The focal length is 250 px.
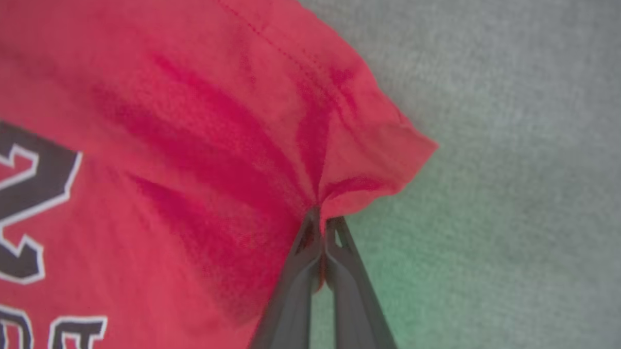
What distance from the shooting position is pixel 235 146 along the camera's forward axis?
0.351ft

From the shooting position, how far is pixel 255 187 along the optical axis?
10.7 cm

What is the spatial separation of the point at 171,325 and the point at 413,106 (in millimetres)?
141

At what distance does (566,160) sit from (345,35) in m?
0.115

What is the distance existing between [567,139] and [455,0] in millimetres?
81

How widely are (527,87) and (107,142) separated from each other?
18.5 cm

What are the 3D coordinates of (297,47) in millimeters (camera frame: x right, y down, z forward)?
(-5, -50, 100)

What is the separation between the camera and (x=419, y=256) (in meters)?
0.114

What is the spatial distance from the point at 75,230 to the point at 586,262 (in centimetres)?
23.8

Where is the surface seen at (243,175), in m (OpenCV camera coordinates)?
(-0.028, 0.000, 0.108)

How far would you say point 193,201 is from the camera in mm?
109

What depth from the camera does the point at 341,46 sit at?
0.325ft

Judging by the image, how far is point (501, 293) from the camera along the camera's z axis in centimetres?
11.5

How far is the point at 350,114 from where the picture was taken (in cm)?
9.9

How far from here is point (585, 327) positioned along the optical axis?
0.116 m

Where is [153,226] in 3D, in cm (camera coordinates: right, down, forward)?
(-6.7, 2.2, 11.1)

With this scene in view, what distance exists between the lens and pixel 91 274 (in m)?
0.115

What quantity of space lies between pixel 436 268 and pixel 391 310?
0.028 meters
